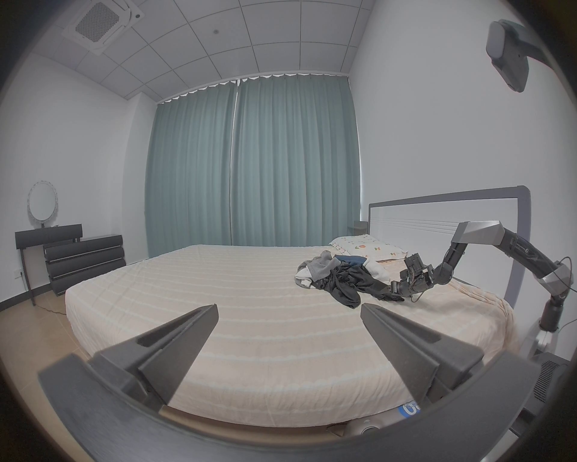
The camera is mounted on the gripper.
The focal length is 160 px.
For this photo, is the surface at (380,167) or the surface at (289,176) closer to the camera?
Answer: The surface at (380,167)
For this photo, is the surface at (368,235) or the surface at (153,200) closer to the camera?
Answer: The surface at (368,235)
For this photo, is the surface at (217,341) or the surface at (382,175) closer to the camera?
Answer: The surface at (217,341)
